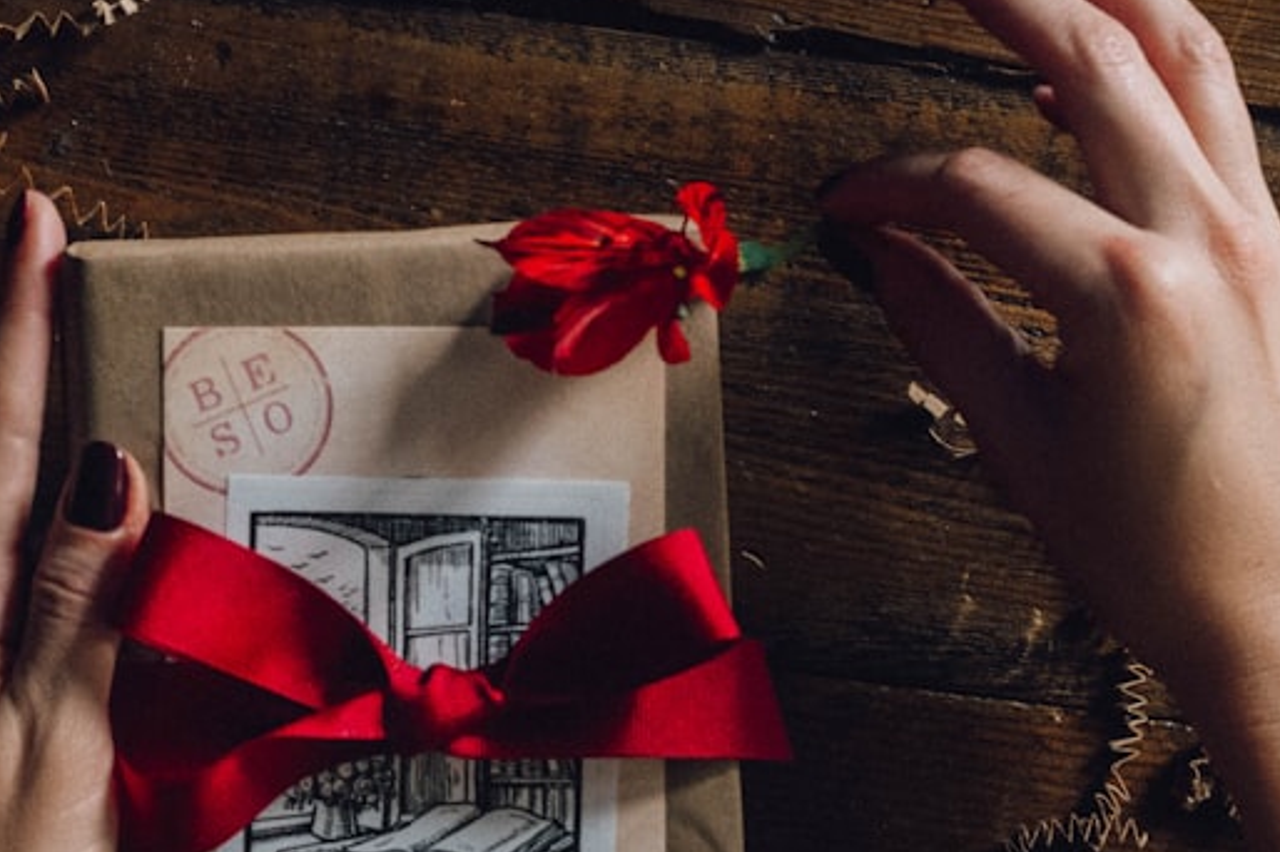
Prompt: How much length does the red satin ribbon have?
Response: roughly 12.8 centimeters

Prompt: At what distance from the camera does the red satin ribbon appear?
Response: roughly 48.5 centimeters

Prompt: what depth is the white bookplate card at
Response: roughly 49.6 centimeters

